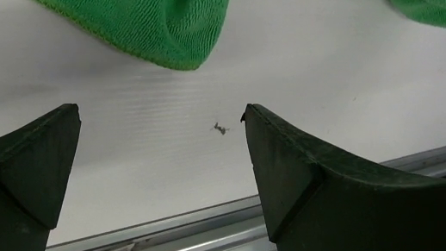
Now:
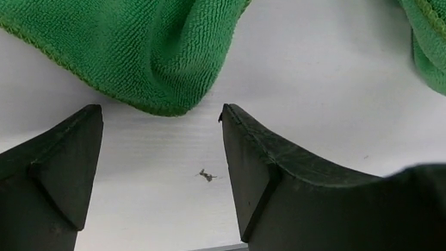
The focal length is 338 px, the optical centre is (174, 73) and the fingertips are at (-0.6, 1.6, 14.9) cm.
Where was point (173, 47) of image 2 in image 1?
[183, 6]
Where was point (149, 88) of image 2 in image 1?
[168, 43]
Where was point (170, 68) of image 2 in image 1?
[182, 26]
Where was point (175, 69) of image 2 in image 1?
[186, 26]
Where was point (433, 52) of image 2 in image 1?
out of view
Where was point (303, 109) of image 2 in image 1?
[295, 58]
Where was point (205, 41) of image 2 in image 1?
out of view
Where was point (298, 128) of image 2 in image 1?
[293, 76]
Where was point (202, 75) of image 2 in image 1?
[209, 30]
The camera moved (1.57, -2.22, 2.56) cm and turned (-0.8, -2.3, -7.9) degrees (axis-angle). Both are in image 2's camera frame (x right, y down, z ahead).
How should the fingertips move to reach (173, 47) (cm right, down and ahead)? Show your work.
In image 1: (183, 6)
Lens distortion: small
Without the rotation = (183, 6) rotated by (0.8, 2.3, 7.9) degrees = (206, 4)
Shift in y = 4 - 47 = -43 px
Pixels from centre = 4 - 73 = -69 px
Depth = (focal length * move down - pixels from centre * move ahead) / shift = (338 * (-2.22) - (-69) * 2.56) / (-43) = (-750.36 - (-176.64)) / (-43) = -573.72 / (-43) = 13.3 cm
Right of the camera = (x - centre x) * depth / focal length = (173 - 174) * 13.3 / 338 = 0.0 cm
Down from the camera = (y - centre y) * depth / focal length = (47 - 73) * 13.3 / 338 = -1.0 cm
Offset = (right, down, depth) - fingertips = (0.0, -1.0, 13.3) - (-0.6, 1.6, 14.9) = (0.6, -2.6, -1.6) cm
Would closing now pinch that exact spot? no
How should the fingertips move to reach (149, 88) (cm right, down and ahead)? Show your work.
In image 1: (168, 43)
Lens distortion: small
Without the rotation = (168, 43) rotated by (0.8, 2.3, 7.9) degrees = (186, 39)
Shift in y = 39 - 88 = -49 px
Pixels from centre = 39 - 73 = -34 px
Depth = (focal length * move down - pixels from centre * move ahead) / shift = (338 * (-2.22) - (-34) * 2.56) / (-49) = (-750.36 - (-87.04)) / (-49) = -663.32 / (-49) = 13.5 cm
Right of the camera = (x - centre x) * depth / focal length = (149 - 174) * 13.5 / 338 = -1.0 cm
Down from the camera = (y - centre y) * depth / focal length = (88 - 73) * 13.5 / 338 = 0.6 cm
Offset = (right, down, depth) - fingertips = (-1.0, 0.6, 13.5) - (-0.6, 1.6, 14.9) = (-0.4, -1.0, -1.4) cm
Would closing now pinch that exact spot? maybe
